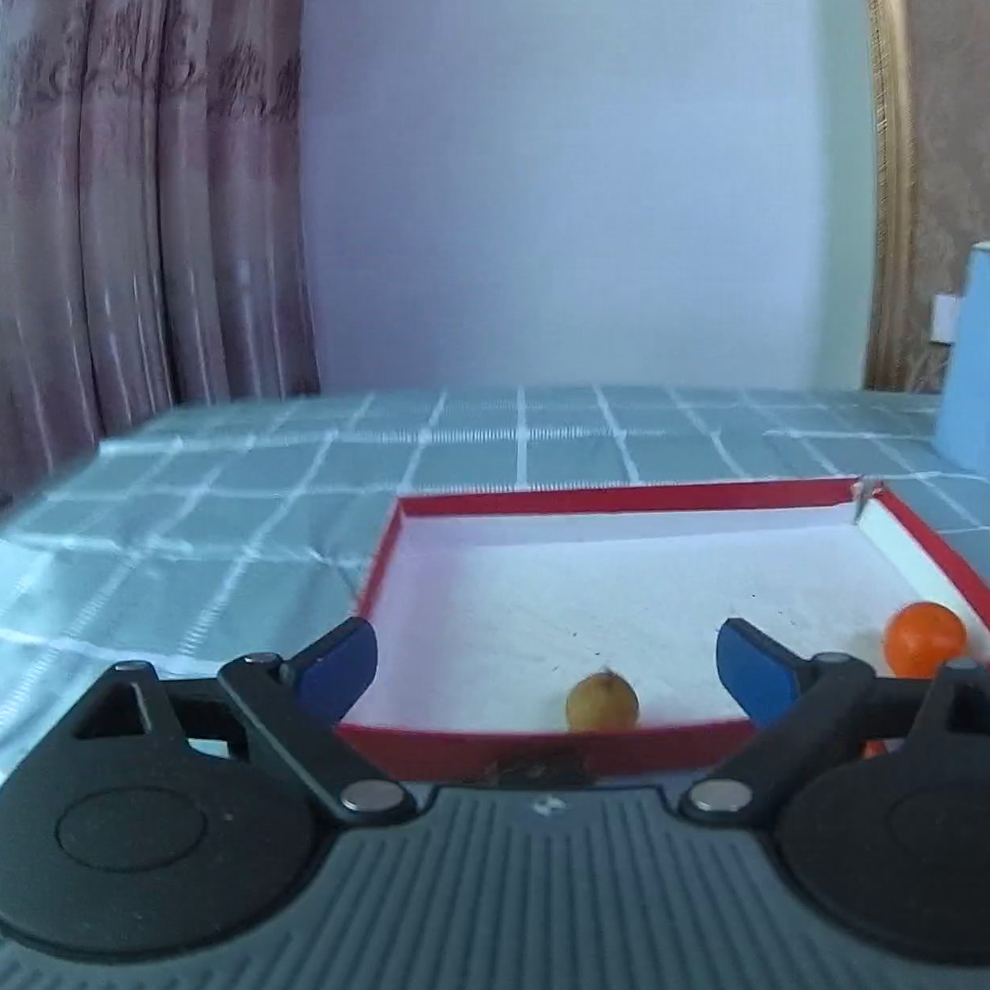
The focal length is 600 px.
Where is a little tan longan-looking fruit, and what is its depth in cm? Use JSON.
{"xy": [601, 701], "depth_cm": 20.9}
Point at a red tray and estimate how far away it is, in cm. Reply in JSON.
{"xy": [956, 569], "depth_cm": 27.1}
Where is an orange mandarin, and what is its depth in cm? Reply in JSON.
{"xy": [926, 639], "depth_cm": 22.2}
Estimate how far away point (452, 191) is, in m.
1.088
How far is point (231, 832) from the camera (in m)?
0.049
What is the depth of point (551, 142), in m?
1.015
